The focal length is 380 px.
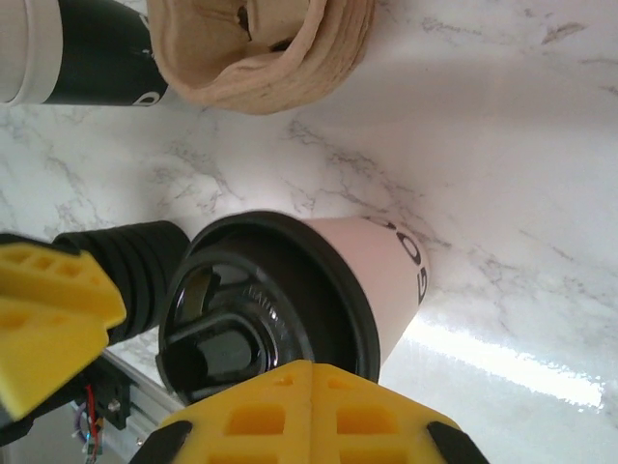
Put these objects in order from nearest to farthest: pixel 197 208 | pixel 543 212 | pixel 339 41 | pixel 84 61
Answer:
pixel 339 41 < pixel 543 212 < pixel 84 61 < pixel 197 208

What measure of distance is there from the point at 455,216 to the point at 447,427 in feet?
0.498

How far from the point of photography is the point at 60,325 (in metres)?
0.142

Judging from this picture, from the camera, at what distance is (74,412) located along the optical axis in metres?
0.521

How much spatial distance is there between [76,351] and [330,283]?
105 mm

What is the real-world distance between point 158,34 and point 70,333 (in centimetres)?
14.6

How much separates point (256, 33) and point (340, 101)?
0.195ft

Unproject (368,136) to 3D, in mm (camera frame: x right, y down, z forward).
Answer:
(34, -56, 218)

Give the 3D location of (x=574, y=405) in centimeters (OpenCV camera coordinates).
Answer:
(12.7, 8.1, 18.0)

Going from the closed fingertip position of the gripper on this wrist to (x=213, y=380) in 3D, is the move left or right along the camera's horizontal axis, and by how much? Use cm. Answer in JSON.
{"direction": "left", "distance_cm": 3.4}

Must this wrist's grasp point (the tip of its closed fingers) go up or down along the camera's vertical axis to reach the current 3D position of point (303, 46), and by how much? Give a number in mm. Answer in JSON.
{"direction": "up", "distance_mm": 108}

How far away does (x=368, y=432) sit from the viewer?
0.073m

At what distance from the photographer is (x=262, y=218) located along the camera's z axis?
127 millimetres

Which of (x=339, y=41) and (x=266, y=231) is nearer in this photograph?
(x=266, y=231)

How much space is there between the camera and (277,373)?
3.27 inches

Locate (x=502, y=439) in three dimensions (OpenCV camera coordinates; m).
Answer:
(0.104, 0.109, 0.201)

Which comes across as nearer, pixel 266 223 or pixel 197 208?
pixel 266 223

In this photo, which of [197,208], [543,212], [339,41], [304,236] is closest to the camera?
[304,236]

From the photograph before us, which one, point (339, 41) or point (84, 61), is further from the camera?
point (84, 61)

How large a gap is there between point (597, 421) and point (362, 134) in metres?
0.183

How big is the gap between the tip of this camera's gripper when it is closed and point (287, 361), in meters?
0.019

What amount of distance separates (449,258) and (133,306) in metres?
0.217

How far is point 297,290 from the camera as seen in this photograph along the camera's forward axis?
0.112m

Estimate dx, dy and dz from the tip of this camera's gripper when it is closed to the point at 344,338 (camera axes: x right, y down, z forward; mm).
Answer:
(10, -6, 19)

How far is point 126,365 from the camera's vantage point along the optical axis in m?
0.420

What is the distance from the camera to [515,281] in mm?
186

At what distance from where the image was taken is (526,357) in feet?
0.619
